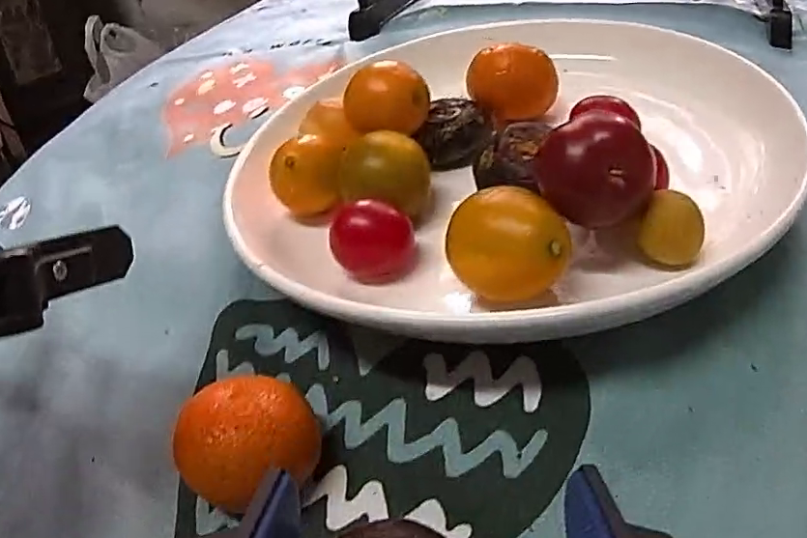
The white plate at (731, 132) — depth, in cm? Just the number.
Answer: 24.0
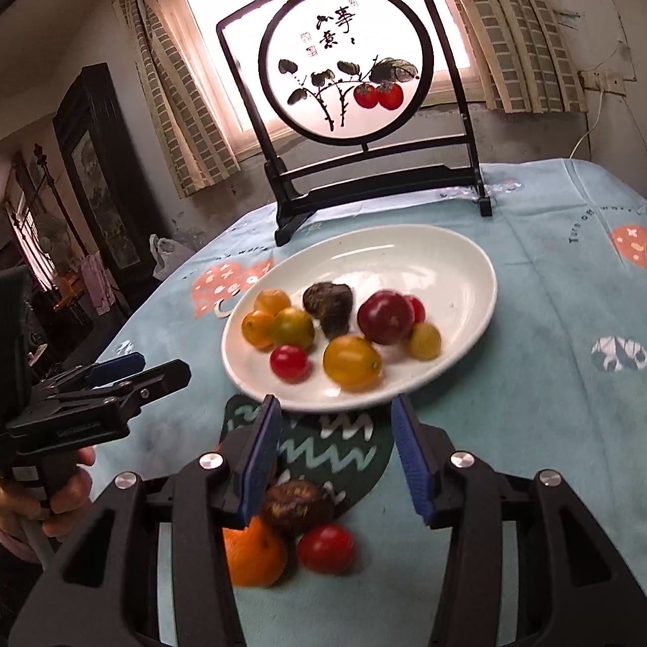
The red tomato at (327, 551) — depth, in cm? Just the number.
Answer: 12.2
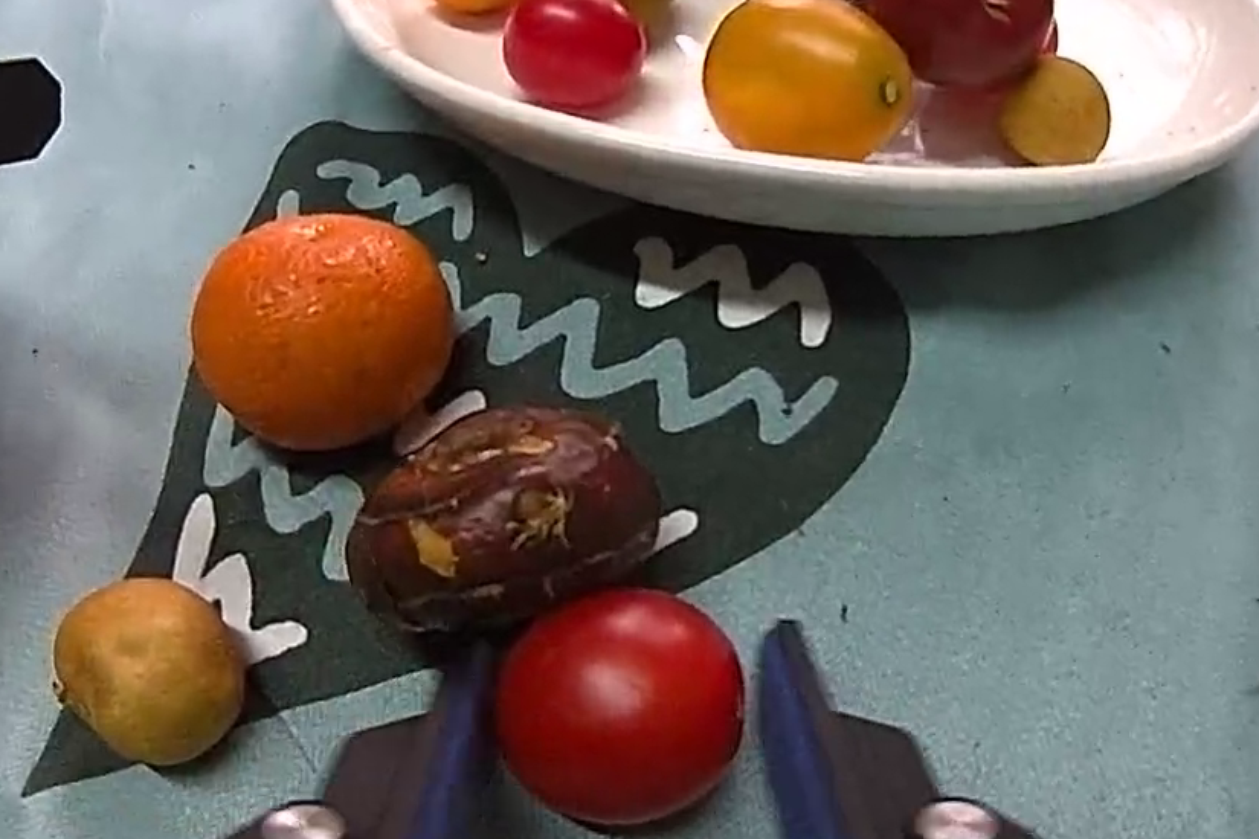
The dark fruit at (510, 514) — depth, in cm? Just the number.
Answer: 11.0
